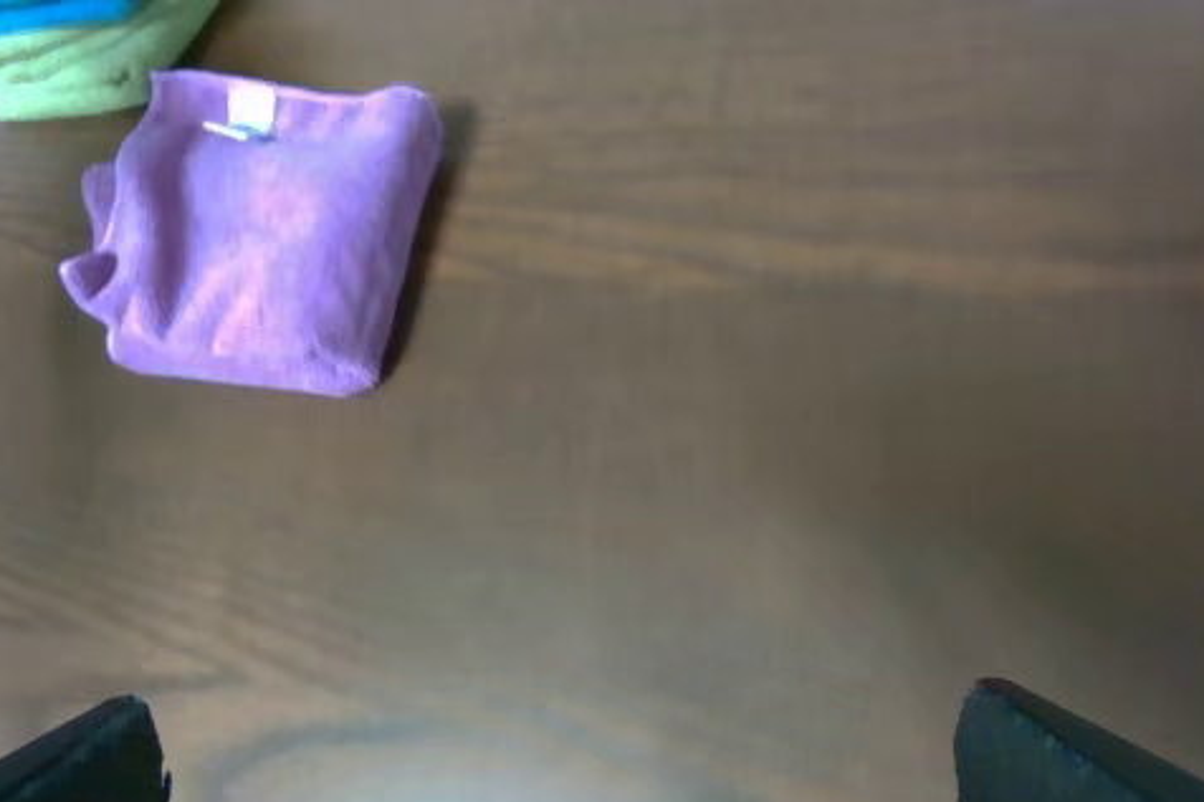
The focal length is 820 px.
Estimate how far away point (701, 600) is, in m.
0.267
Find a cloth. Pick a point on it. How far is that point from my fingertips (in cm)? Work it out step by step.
Where the fingertips would meet: at (537, 753), depth ~ 9.5 cm
Cloth: at (239, 274), depth ~ 33.4 cm
Ahead = object depth - fingertip depth = 33.4 - 9.5 = 23.9 cm
Right of the fingertips ~ -12.2 cm
Down from the fingertips ~ -10.7 cm
Distance = sqrt(ahead**2 + right**2 + down**2) = sqrt(23.9**2 + (-12.2)**2 + (-10.7)**2) = 28.9 cm
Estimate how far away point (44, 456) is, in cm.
38.9
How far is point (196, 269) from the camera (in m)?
0.347
